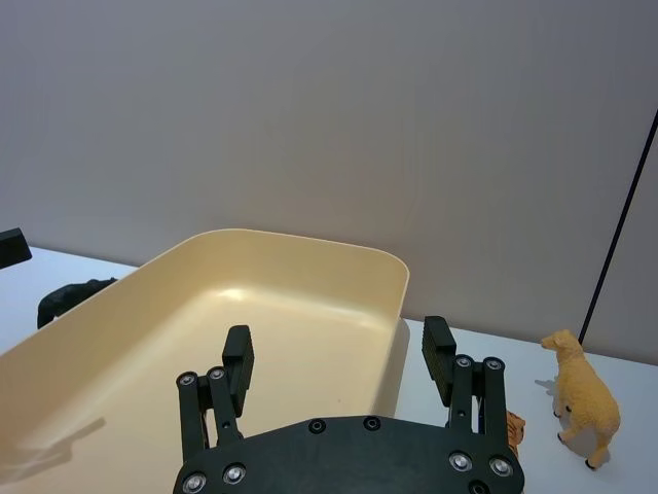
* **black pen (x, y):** Black pen not found
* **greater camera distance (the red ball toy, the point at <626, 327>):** Red ball toy not visible
* **the point at <172, 366> camera range (centimetres):** 37.9
* **farther one between the tan sheep toy and the point at <355, 271>:** point at <355, 271>
